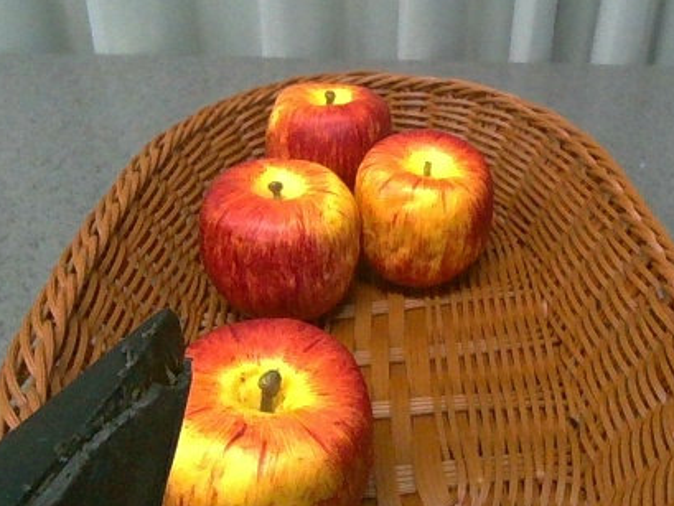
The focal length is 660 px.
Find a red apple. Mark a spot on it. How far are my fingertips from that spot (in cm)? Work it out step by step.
Where the fingertips would meet: at (445, 316), depth ≈ 10.2 cm
Red apple: at (277, 218), depth ≈ 26.5 cm
Ahead = object depth - fingertip depth = 26.5 - 10.2 = 16.3 cm
Right of the fingertips ≈ -5.3 cm
Down from the fingertips ≈ -0.5 cm
Total distance = √(ahead² + right² + down²) = √(16.3² + (-5.3)² + (-0.5)²) = 17.1 cm
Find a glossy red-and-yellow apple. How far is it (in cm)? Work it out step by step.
Pixel: (424, 183)
Edges: (423, 131), (423, 287)
Size in pixels = 287 - 131 = 156 px
True size ≈ 7.6 cm
Distance from the camera = focal length · true size / size in pixels = 660 · 7.6 / 156 = 32.2 cm
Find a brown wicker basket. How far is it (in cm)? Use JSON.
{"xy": [556, 422], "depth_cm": 25.2}
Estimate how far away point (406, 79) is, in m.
0.41
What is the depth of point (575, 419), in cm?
25.1
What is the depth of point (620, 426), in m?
0.23
